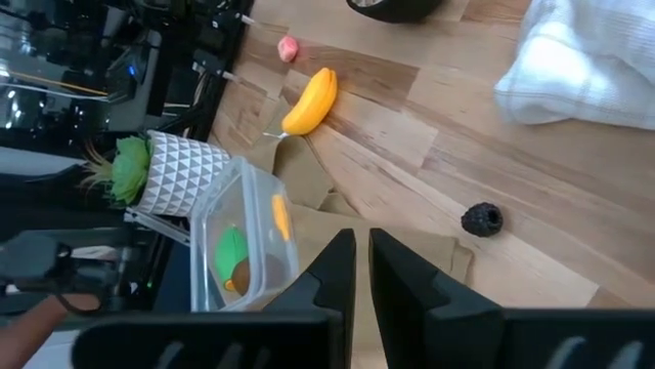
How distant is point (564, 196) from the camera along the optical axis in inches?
7.95

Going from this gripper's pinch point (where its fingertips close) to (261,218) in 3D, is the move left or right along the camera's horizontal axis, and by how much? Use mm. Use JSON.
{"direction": "left", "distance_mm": 89}

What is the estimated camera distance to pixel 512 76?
195mm

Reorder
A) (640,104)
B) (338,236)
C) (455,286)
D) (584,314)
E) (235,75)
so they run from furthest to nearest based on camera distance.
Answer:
(235,75), (640,104), (338,236), (455,286), (584,314)

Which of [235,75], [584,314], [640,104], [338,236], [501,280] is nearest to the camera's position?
[584,314]

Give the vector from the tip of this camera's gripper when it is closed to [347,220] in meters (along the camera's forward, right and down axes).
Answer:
(0.219, 0.002, 0.016)

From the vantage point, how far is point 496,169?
234mm

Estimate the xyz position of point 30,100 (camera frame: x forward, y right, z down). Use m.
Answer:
(2.749, -2.545, -0.706)

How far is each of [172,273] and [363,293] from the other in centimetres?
59.3

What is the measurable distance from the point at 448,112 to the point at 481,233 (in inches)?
4.12

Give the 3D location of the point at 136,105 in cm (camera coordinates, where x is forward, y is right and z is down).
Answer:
(100.9, -60.7, -24.6)

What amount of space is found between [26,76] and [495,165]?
11.880 ft

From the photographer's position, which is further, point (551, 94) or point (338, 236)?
point (551, 94)

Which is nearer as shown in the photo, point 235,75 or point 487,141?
point 487,141

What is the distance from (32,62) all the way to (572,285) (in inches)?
144.92

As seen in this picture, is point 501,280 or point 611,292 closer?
point 611,292

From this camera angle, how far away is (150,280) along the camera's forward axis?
756 mm

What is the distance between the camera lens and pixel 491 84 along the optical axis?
0.813 ft

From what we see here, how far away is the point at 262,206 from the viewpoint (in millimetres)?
369

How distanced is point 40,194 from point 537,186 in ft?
2.335

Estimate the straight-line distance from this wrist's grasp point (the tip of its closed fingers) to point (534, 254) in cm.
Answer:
15.4

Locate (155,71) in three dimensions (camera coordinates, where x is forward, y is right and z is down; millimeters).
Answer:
(947, -516, -328)

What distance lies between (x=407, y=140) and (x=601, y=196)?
14.7 cm

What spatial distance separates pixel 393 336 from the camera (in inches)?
3.06

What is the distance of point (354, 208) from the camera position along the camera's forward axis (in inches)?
13.09

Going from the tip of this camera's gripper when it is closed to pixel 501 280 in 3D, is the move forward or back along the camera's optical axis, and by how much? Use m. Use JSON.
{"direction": "forward", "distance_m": 0.111}

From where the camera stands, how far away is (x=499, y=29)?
0.250 meters
